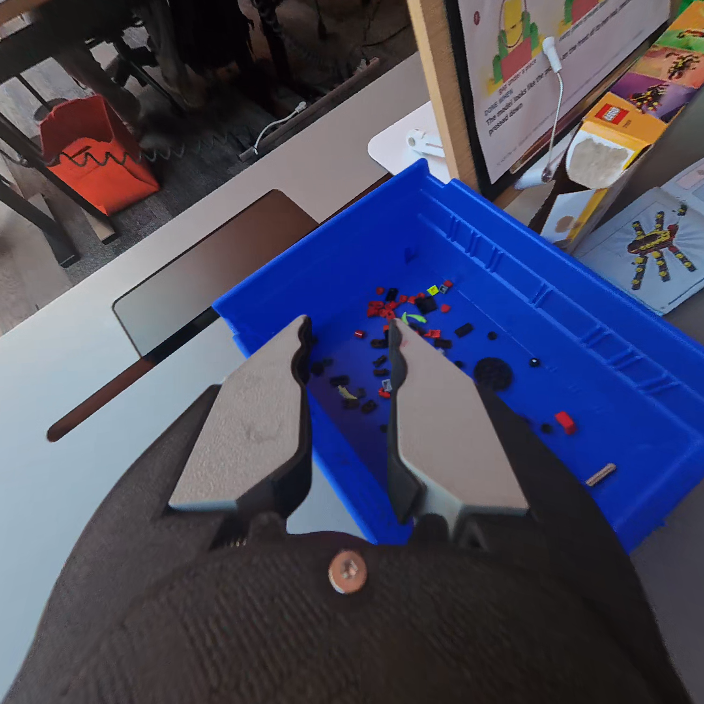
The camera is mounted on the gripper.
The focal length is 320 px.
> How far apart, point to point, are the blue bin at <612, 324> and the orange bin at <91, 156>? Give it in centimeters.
170.5 centimeters
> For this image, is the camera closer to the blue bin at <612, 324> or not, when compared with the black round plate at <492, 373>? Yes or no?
yes
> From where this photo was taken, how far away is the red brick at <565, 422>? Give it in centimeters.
25.9 centimeters
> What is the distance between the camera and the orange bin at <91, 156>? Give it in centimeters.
121.2 centimeters
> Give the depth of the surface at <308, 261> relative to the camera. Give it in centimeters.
26.3 centimeters
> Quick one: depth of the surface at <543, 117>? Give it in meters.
0.272 meters
